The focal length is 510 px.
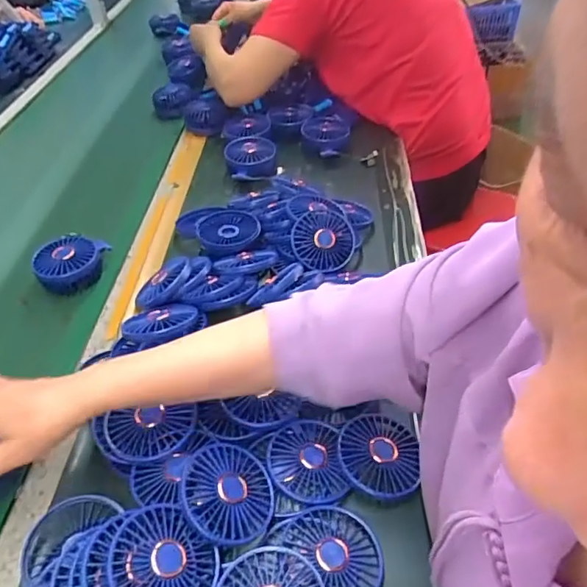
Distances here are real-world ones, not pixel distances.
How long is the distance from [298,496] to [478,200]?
903mm

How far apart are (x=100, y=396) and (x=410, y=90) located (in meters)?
0.806

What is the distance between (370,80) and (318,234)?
0.426m

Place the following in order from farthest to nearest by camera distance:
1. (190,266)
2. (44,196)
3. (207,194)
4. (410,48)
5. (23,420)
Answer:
(44,196) → (410,48) → (207,194) → (190,266) → (23,420)

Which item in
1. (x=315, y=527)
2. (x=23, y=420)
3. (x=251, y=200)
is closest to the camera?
(x=23, y=420)

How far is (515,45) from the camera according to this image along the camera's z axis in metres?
2.506

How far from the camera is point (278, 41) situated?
2.986 ft

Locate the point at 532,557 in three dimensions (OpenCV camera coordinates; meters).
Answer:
(0.110, 0.122, 0.235)

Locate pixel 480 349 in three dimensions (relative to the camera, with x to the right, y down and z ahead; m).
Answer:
(0.116, 0.034, 0.315)

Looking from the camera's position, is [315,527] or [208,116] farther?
[208,116]

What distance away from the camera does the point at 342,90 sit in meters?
0.934

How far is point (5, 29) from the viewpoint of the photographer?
1.169 m

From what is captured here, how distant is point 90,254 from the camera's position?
70.8 centimetres

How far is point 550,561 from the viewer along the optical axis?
0.776 feet

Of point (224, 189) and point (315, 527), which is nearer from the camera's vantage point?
point (315, 527)

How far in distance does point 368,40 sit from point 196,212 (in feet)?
1.478

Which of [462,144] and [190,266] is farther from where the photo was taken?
[462,144]

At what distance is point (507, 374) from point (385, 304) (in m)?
0.118

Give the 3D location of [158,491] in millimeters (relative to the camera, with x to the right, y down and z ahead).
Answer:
(-120, 177, 455)

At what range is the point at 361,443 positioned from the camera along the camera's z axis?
498 mm

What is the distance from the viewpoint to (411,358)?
37.4cm

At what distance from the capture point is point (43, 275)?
2.181 ft

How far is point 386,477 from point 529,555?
9.79 inches
